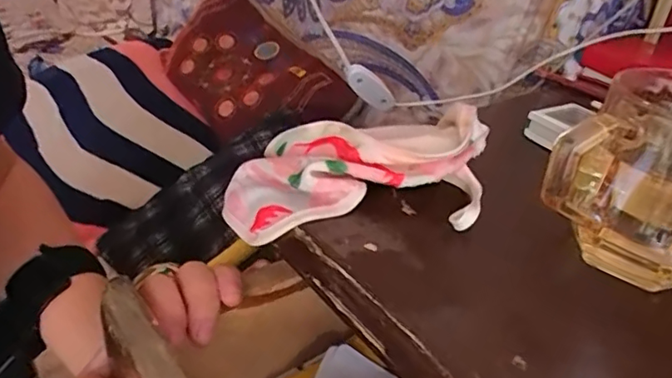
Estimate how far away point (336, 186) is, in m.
0.295
